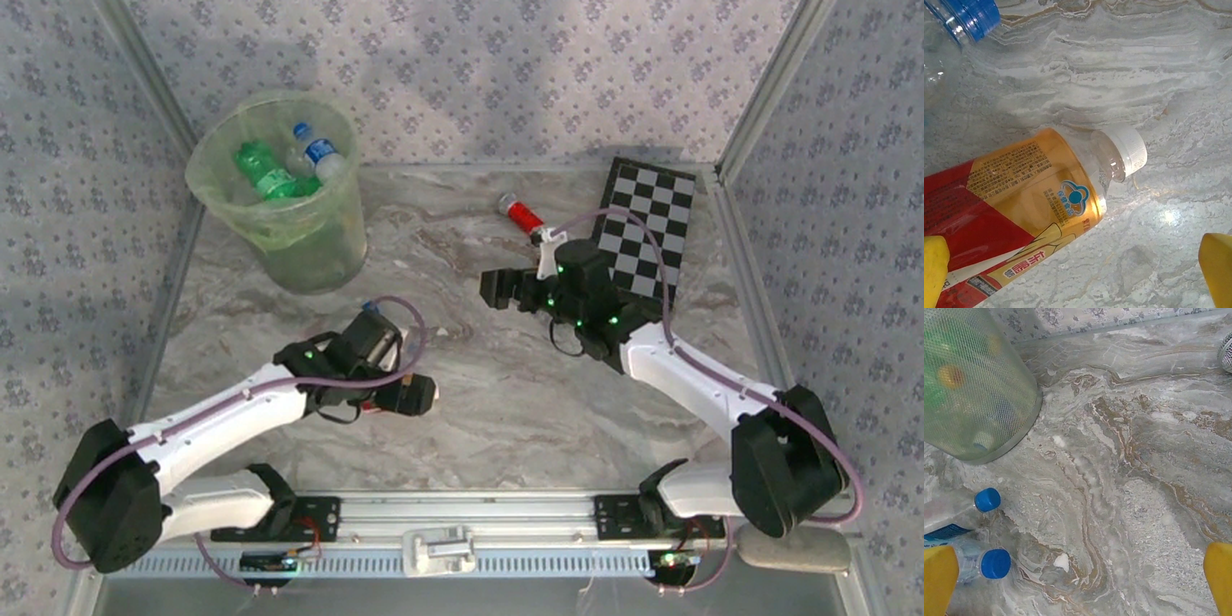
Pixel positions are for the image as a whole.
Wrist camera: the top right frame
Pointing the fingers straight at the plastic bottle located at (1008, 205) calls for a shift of 26 millimetres left and 9 millimetres up.
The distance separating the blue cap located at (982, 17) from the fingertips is 109 millimetres.
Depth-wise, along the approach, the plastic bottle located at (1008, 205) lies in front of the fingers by 14 millimetres.
